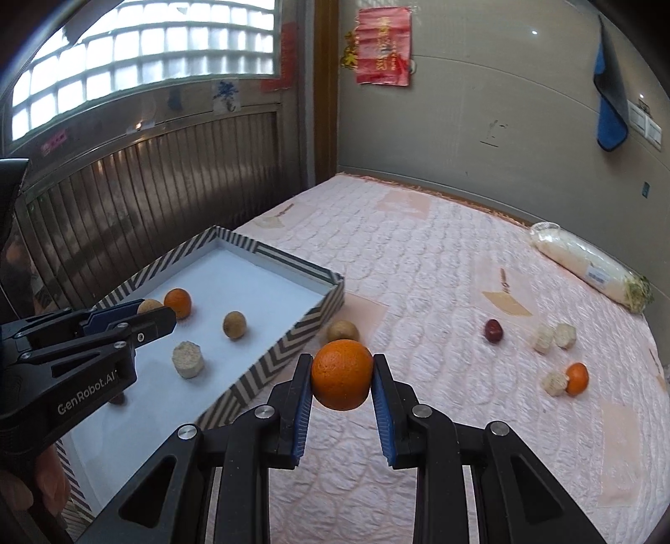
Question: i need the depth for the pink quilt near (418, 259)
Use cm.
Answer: Looks like 33.9 centimeters.

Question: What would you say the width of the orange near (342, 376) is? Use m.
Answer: 0.026 meters, roughly.

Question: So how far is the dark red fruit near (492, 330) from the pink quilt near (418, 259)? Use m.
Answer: About 0.147 meters.

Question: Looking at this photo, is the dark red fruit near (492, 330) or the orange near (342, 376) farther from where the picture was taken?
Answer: That's the dark red fruit.

